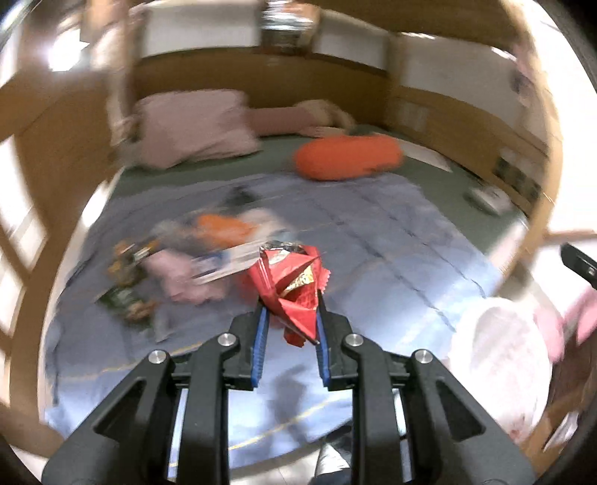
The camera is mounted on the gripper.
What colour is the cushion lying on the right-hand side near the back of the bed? The cushion is orange-red.
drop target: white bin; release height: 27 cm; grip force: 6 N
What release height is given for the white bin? 27 cm
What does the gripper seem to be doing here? It seems to be picking up litter and clutter from the bed.
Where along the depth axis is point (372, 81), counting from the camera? It's about 138.2 cm away.
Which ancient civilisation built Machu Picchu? The Inca
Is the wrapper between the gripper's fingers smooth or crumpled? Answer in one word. Crumpled
